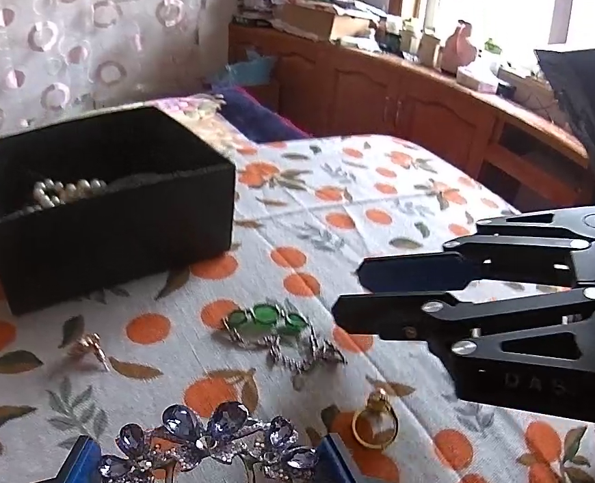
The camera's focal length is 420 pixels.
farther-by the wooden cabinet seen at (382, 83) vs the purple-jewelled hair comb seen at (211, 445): 140.9 cm
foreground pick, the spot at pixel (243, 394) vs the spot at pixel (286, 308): the spot at pixel (243, 394)
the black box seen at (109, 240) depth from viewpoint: 18.7 cm
